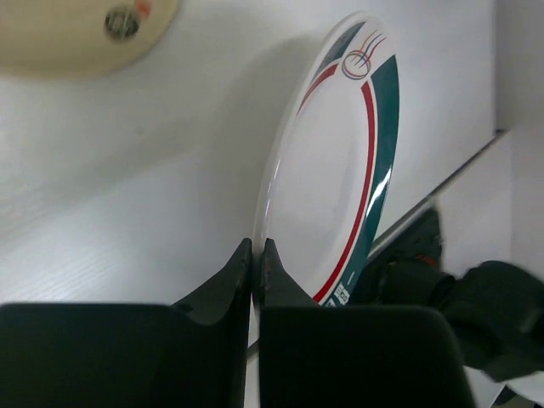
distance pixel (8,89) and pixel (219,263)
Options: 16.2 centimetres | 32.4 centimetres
16.2 centimetres
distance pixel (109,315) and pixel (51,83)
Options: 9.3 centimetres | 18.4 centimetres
18.4 centimetres
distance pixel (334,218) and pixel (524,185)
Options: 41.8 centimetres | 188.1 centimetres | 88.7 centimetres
41.8 centimetres
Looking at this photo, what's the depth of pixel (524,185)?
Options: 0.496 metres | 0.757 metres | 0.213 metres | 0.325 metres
0.496 metres
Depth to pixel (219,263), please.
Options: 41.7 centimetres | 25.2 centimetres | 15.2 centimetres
25.2 centimetres
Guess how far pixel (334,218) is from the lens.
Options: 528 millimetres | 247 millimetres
247 millimetres
